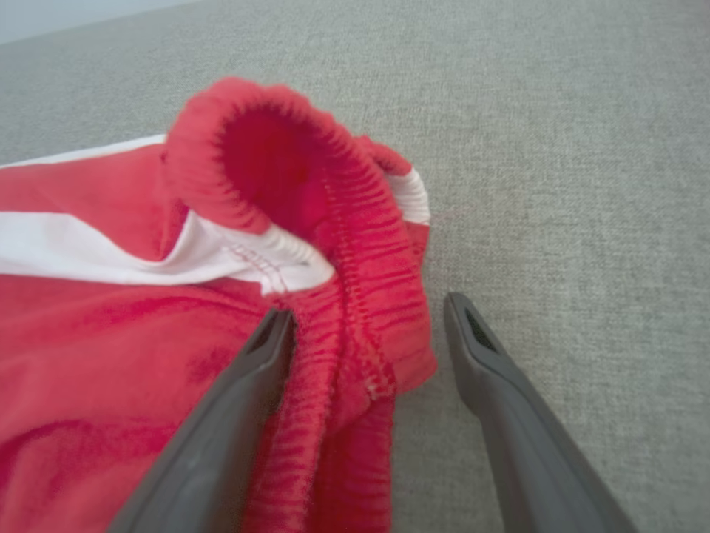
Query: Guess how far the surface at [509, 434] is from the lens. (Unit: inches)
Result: 2.5
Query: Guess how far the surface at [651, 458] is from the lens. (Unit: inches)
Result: 2.7
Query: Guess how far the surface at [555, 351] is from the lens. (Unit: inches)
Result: 3.2
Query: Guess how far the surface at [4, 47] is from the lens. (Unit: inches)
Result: 8.1
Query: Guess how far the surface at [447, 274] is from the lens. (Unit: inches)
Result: 3.7
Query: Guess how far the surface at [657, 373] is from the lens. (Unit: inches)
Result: 3.0
